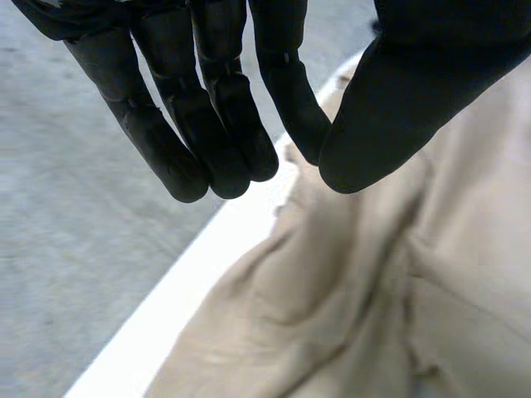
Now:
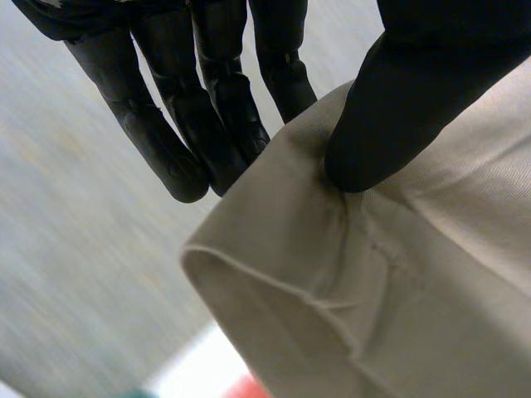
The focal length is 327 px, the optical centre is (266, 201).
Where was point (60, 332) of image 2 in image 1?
out of view
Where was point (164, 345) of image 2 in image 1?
out of view
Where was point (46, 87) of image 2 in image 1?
out of view
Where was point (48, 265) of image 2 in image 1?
out of view
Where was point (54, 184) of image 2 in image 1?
out of view
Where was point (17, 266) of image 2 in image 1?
out of view
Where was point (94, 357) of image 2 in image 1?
out of view
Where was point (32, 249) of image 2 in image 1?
out of view
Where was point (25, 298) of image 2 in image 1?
out of view
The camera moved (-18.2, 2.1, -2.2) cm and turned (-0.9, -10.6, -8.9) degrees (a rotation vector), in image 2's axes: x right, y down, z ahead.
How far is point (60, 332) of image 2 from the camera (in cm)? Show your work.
Same point in image 1: out of view, so can't triangulate
Depth by eye ≈ 55.0 cm
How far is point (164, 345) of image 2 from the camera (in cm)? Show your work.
Same point in image 1: out of view, so can't triangulate
Depth by eye ≈ 60.1 cm
